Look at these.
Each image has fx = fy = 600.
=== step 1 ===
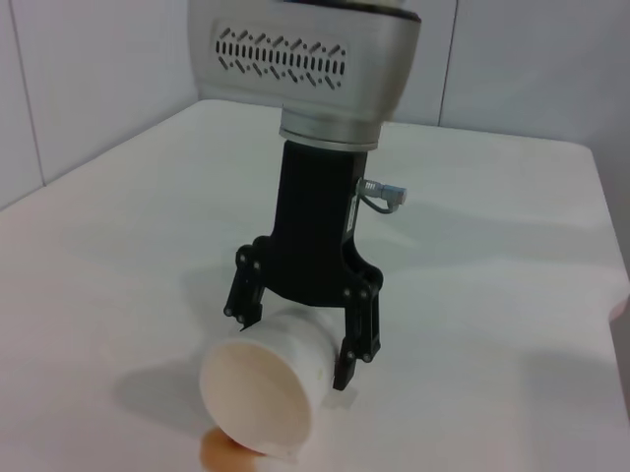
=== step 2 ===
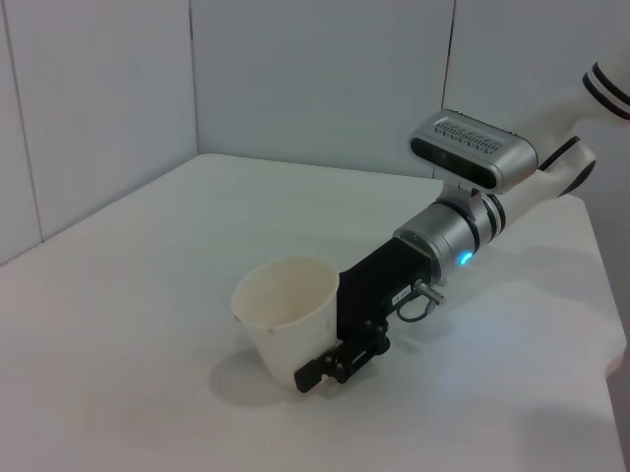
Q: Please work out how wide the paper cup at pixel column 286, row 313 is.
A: 69mm.
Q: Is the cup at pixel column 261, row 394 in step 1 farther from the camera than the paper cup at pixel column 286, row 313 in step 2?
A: No.
